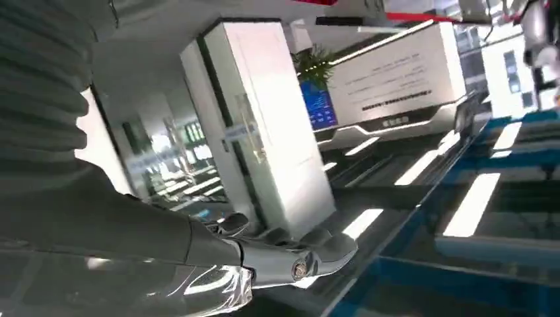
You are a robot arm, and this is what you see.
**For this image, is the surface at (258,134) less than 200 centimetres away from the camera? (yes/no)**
no

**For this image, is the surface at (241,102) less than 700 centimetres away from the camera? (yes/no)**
yes

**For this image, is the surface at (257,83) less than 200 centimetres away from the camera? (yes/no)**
no

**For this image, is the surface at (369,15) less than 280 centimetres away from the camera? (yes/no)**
yes

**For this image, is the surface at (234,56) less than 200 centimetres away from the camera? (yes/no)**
no

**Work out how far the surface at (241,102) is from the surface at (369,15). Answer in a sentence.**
The segment joining the surface at (241,102) and the surface at (369,15) has a length of 220.6 centimetres.

